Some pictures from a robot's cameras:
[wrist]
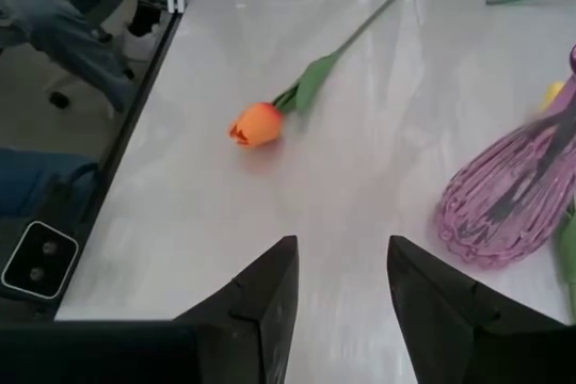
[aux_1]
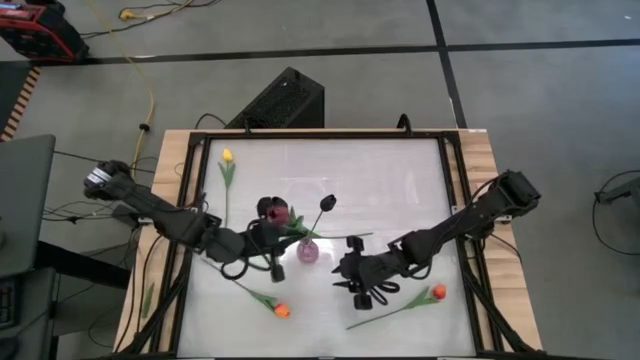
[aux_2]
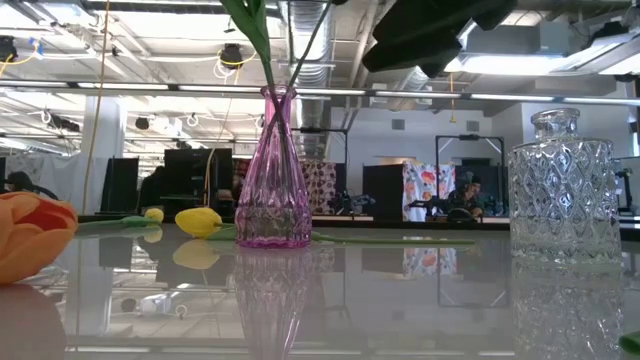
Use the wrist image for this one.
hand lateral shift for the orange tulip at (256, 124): Left: 5.4 centimetres
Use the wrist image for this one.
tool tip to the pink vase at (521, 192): 13.1 centimetres
